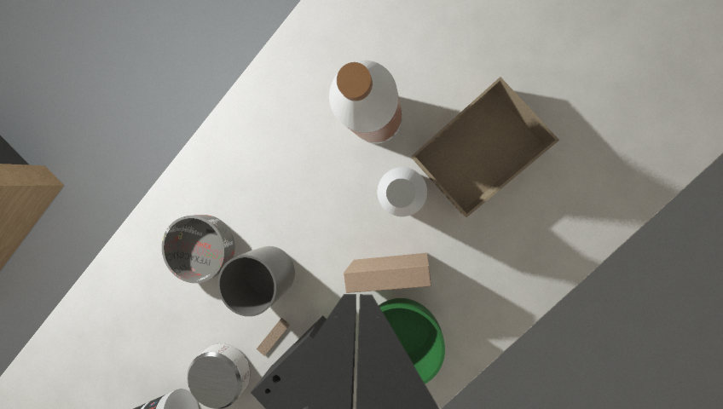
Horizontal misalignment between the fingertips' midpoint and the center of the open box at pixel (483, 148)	5 inches
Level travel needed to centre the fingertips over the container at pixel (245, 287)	8 inches
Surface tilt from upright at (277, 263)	1 degree
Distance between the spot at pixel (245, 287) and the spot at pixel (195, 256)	4 inches
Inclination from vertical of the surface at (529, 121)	0 degrees
